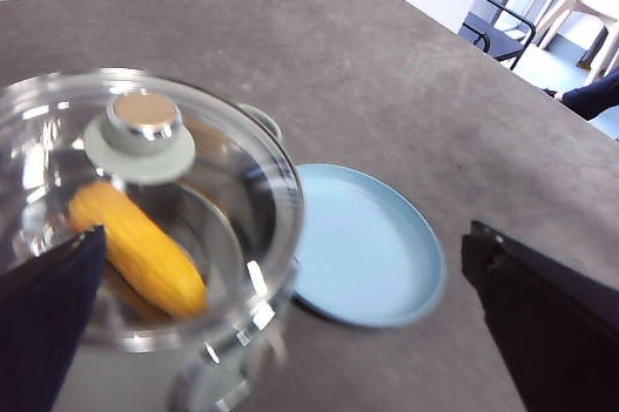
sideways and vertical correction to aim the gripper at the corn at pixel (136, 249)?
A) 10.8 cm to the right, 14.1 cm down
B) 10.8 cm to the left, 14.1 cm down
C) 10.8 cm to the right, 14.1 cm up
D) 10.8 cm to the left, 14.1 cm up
B) 10.8 cm to the left, 14.1 cm down
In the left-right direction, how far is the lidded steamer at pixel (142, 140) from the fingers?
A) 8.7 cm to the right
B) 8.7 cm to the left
B) 8.7 cm to the left
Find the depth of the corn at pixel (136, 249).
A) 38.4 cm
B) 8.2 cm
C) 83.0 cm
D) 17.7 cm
A) 38.4 cm
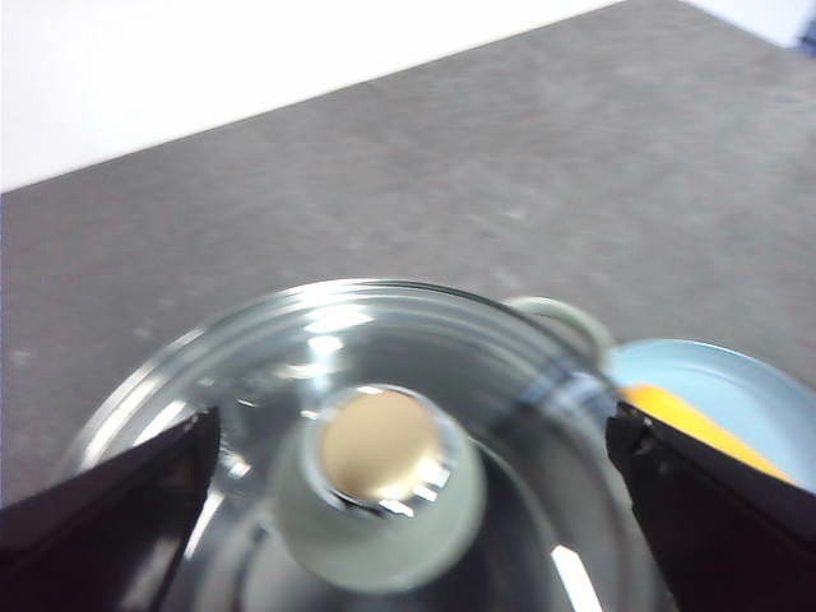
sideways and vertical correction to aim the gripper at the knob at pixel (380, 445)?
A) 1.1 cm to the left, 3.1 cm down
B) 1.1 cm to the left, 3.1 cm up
A) 1.1 cm to the left, 3.1 cm down
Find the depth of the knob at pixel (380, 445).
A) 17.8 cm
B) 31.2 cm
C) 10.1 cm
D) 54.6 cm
A) 17.8 cm
